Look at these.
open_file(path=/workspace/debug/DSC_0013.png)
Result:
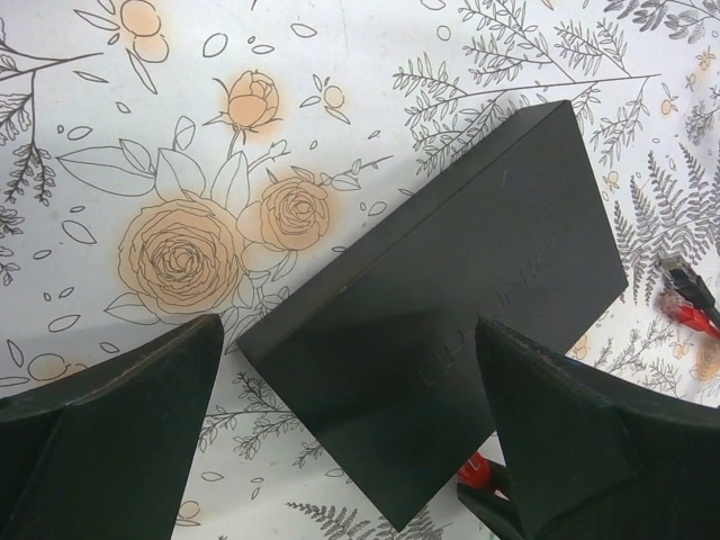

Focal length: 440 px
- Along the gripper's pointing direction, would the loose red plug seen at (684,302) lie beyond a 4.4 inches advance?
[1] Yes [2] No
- [2]
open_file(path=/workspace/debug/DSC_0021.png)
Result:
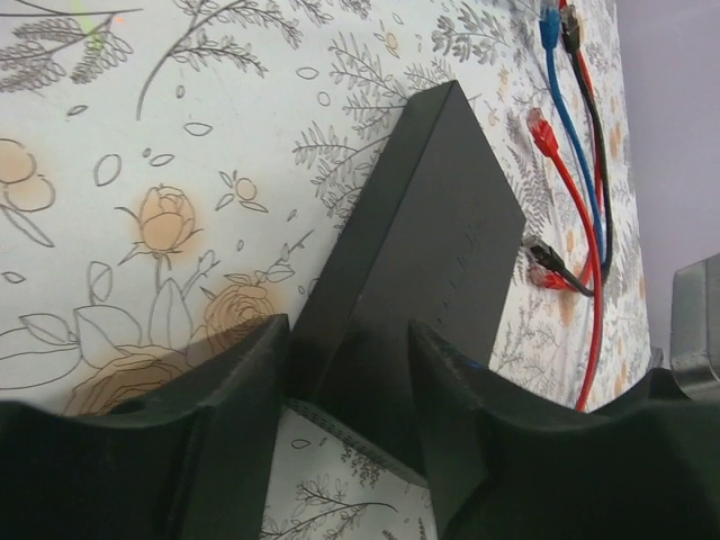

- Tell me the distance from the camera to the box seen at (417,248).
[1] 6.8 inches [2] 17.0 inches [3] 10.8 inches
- [1]
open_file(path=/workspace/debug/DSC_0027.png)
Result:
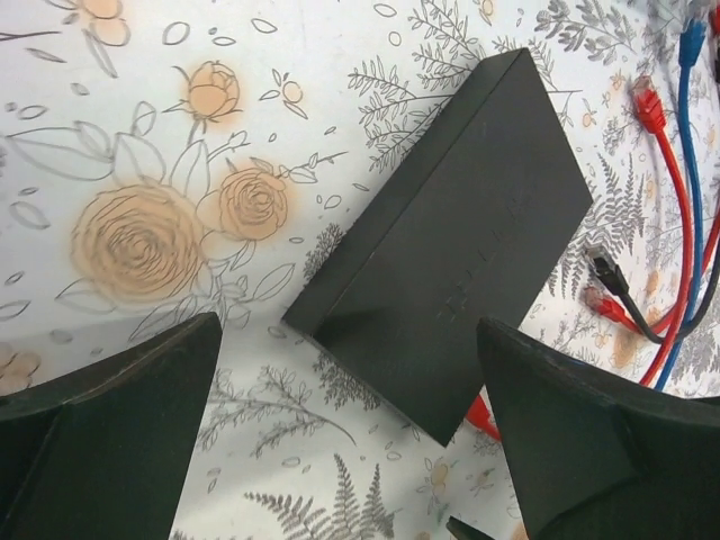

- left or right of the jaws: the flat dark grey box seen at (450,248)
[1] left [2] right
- [2]
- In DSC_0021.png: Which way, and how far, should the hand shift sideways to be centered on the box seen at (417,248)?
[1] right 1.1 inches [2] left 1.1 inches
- [1]
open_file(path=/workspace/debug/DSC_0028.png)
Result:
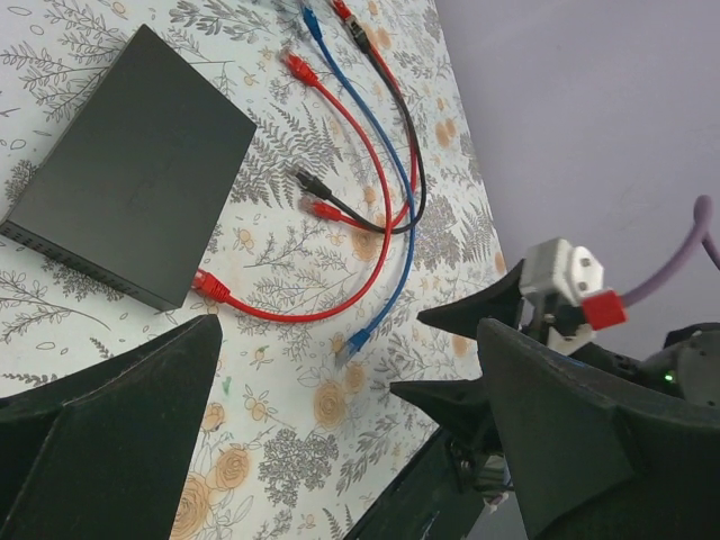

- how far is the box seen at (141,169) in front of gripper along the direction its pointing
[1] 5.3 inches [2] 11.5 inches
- [1]
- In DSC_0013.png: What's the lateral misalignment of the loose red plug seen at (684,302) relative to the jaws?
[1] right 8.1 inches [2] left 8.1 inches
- [1]
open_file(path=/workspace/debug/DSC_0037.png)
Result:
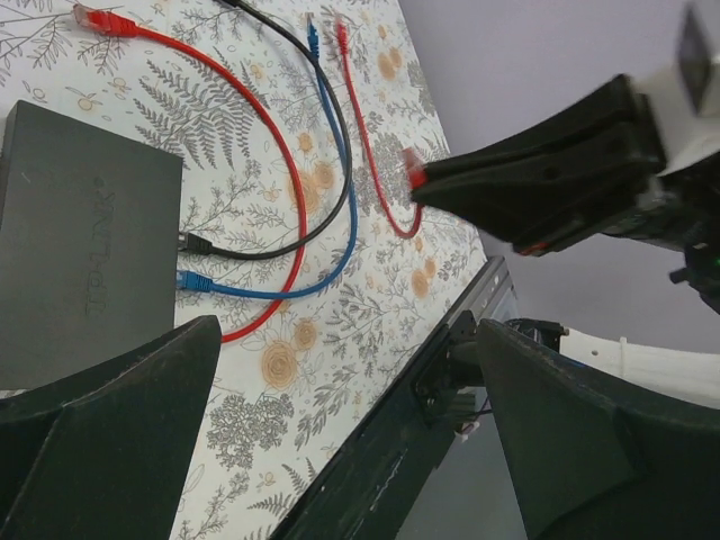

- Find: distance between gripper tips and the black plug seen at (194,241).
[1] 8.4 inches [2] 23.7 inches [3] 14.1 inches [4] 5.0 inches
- [1]
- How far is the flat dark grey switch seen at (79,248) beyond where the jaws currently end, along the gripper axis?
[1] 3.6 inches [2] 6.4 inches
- [1]
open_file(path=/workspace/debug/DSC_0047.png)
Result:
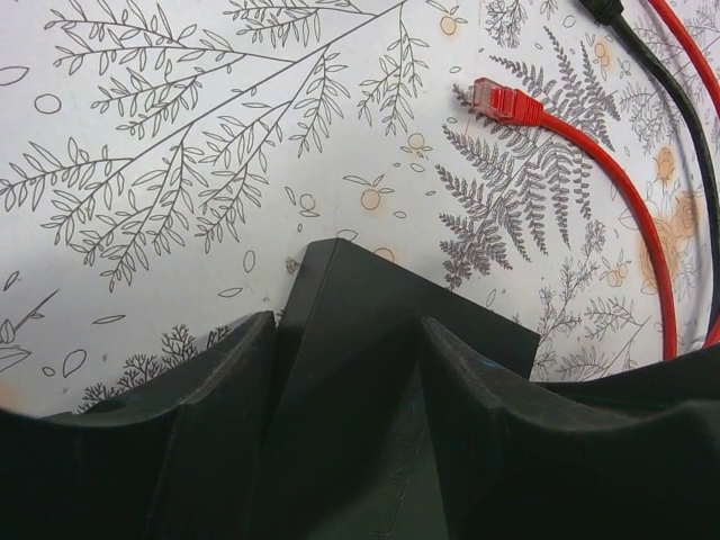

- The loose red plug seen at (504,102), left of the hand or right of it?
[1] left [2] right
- [2]
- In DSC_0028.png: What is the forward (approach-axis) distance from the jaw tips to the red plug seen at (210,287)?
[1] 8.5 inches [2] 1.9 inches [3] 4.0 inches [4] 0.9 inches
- [3]
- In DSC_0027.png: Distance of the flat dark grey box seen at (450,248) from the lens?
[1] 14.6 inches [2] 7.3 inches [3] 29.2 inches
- [2]
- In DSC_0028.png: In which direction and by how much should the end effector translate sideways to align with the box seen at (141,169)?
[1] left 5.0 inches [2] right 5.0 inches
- [1]
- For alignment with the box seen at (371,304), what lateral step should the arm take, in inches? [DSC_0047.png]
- Right 0.3 inches
